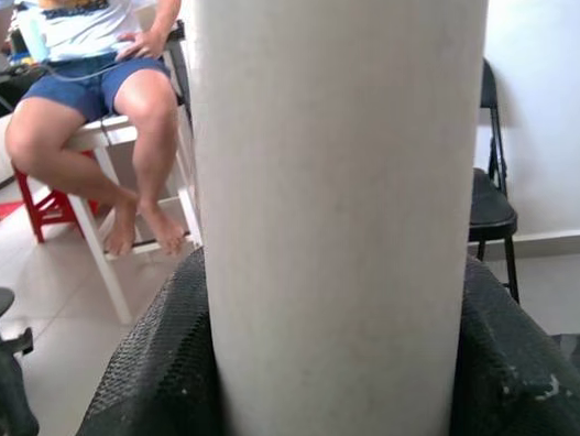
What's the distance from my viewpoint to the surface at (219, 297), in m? Somewhere near 0.059 m.
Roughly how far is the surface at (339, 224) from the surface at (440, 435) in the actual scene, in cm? About 3.6 cm apart.
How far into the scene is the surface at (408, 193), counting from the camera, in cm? Looks like 5.3 cm.
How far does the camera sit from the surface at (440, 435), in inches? The camera is 2.5 in from the surface at (440, 435).
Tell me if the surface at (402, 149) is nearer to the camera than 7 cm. Yep.
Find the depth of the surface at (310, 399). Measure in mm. 57 mm, roughly.
